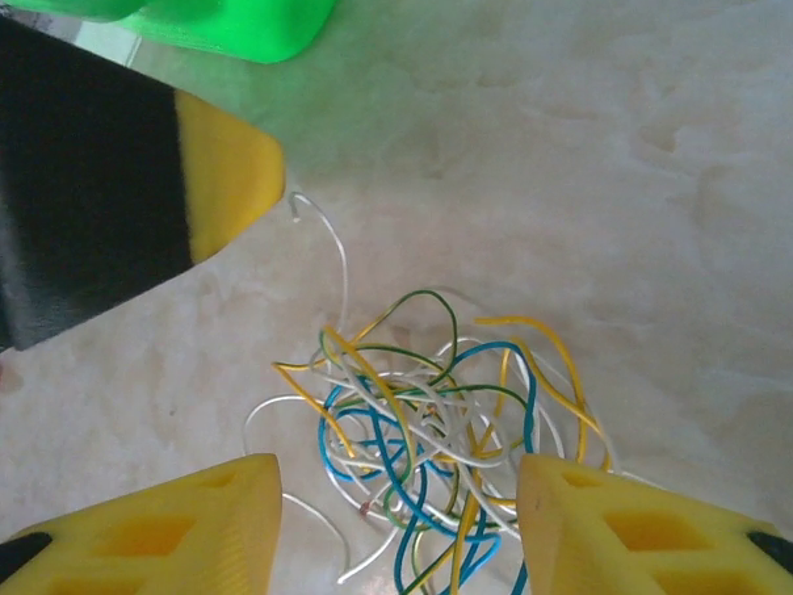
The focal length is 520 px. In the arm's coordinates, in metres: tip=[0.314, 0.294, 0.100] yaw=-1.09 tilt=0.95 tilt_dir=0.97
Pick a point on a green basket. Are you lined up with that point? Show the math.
Green basket: at (260, 13)
Spot straight below the gripper: (550, 477)
Offset right in the picture ≈ -0.105 m
Offset up in the picture ≈ 0.213 m
Picture right, in the arm's axes = (cos(yaw), sin(yaw)) = (cos(-1.09), sin(-1.09)) = (0.462, -0.887)
Picture up, in the arm's axes = (-sin(yaw), cos(yaw)) = (0.887, 0.462)
Move = offset right × picture right + offset up × picture up = -0.105 × (0.462, -0.887) + 0.213 × (0.887, 0.462) = (0.140, 0.192) m
New position = tip + move = (0.314, 0.294) + (0.140, 0.192) = (0.454, 0.486) m
Distance to move = √(0.140² + 0.192²) = 0.238 m
Lined up (within 0.02 m)? 0.238 ≥ 0.02, so no
